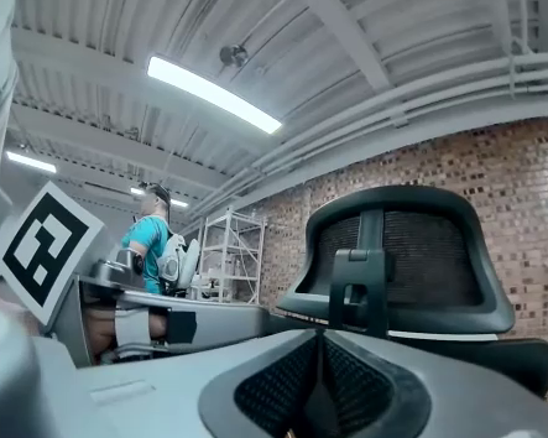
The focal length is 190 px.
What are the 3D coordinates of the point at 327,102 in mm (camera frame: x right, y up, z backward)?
(546, 1357, -1918)

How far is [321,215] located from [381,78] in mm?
1742

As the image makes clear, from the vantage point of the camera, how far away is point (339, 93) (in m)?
1.769

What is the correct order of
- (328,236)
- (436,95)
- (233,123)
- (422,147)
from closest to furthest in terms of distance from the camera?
1. (328,236)
2. (436,95)
3. (422,147)
4. (233,123)

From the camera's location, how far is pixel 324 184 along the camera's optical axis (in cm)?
225.6

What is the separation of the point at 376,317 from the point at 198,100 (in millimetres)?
2739

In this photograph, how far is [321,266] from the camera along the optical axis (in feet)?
0.973

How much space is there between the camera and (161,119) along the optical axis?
100.23 inches

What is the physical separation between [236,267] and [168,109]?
2.460 metres

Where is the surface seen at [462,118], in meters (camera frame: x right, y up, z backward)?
(1.648, 1.014, -1.075)

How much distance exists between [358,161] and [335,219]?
77.60 inches

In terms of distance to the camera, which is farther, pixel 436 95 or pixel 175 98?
pixel 175 98

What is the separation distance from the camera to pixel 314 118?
86.24 inches

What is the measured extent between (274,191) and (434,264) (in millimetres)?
2999

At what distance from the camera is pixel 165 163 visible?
128.65 inches

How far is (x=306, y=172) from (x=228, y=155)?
4.963 feet

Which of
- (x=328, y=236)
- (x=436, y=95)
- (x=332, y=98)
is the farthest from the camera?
(x=332, y=98)

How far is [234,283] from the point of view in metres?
3.318

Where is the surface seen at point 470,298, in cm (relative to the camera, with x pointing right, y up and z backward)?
(21.8, -8.9, -12.5)

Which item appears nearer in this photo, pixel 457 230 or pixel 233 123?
pixel 457 230

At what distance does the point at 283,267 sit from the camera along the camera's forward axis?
248.1 centimetres

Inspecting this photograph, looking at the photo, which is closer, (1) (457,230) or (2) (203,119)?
(1) (457,230)

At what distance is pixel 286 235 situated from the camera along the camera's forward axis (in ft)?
8.510
